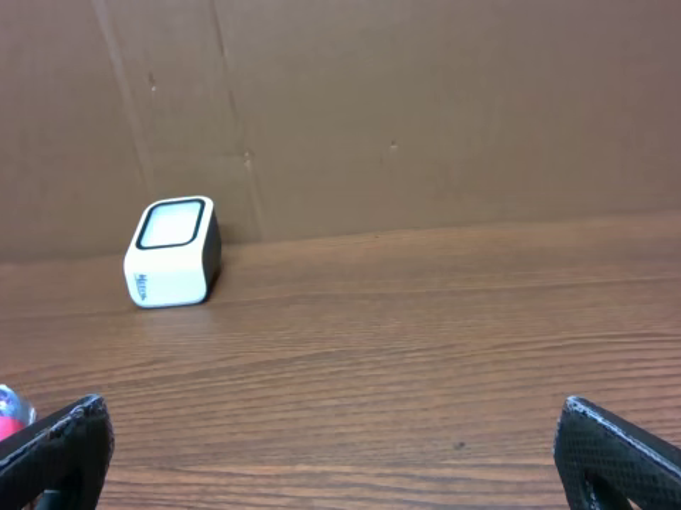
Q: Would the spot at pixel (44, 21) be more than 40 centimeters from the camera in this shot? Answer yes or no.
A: Yes
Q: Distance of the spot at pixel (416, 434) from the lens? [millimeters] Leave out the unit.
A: 316
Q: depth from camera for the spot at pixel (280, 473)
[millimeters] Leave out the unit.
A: 300
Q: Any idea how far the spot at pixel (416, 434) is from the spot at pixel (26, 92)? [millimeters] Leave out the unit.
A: 637
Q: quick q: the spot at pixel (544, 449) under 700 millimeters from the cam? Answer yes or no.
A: Yes
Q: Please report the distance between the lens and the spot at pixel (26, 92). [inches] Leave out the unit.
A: 23.3
